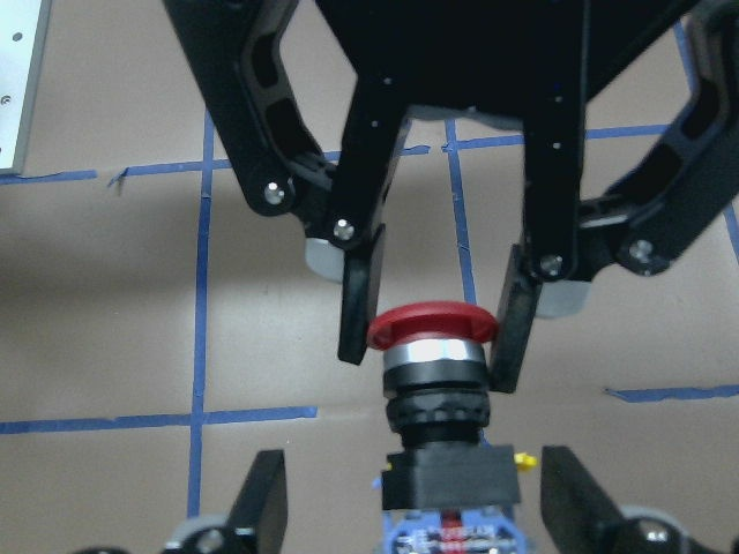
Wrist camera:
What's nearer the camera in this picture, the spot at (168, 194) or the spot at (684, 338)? spot at (684, 338)
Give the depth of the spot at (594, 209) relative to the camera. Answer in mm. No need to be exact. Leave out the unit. 132
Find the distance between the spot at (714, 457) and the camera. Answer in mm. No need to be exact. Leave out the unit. 419
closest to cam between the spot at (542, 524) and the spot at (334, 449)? spot at (542, 524)
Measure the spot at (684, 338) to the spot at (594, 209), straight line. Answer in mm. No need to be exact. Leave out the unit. 383
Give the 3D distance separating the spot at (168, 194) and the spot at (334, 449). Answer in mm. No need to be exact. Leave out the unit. 287
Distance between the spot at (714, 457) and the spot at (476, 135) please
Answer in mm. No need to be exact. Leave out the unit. 339
